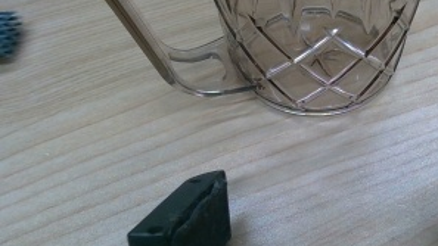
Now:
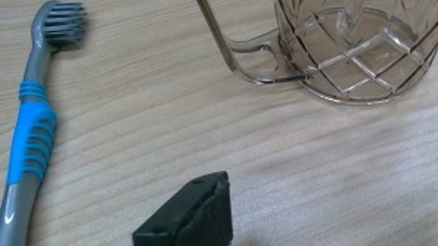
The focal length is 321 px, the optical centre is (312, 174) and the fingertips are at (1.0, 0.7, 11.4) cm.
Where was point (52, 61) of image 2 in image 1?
out of view
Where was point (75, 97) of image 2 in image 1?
[2, 117]
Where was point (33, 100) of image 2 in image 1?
out of view
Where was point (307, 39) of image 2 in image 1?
[251, 45]
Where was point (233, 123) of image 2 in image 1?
[178, 140]
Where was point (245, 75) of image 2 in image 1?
[186, 88]
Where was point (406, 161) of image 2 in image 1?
[367, 178]
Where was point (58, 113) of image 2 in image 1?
out of view
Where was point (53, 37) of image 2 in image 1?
out of view
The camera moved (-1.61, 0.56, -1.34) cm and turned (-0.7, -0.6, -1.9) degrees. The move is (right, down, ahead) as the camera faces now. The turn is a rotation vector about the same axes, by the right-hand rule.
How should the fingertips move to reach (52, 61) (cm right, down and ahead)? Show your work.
In image 1: out of view, so can't triangulate
Depth: about 15.0 cm
Right of the camera: about -12.3 cm
Down from the camera: about -5.4 cm
Offset = (right, down, depth) - fingertips = (-12.3, -5.4, 15.0) - (1.0, 0.7, 11.4) = (-13.3, -6.1, 3.6) cm
Would closing now pinch that exact spot? no
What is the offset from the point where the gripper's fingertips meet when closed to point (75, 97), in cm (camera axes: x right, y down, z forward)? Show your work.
In image 1: (2, 117)
Lens distortion: small
With the camera's turn undone = (2, 117) rotated by (0.7, 0.6, 1.9) degrees = (10, 103)
Disparity in x = 10 - 75 = -65 px
Pixels from centre = 10 - 312 = -302 px
Depth = (focal length * move right - pixels from centre * move ahead) / disparity = (321 * (-1.61) - (-302) * (-1.34)) / (-65) = (-516.81 - 404.68) / (-65) = -921.49 / (-65) = 14.2 cm
Right of the camera = (x - centre x) * depth / focal length = (75 - 312) * 14.2 / 321 = -10.5 cm
Down from the camera = (y - centre y) * depth / focal length = (97 - 174) * 14.2 / 321 = -3.4 cm
Offset = (right, down, depth) - fingertips = (-10.5, -3.4, 14.2) - (1.0, 0.7, 11.4) = (-11.5, -4.1, 2.8) cm
Would closing now pinch that exact spot? no
